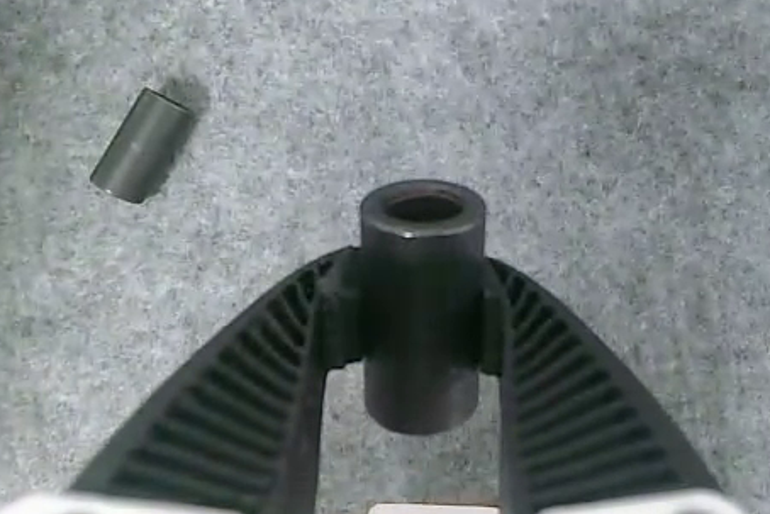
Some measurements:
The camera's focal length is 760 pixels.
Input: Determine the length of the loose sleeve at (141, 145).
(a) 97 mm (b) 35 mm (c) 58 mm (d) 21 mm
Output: (b) 35 mm
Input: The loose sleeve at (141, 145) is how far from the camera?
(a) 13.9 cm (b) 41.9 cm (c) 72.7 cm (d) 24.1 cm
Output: (d) 24.1 cm
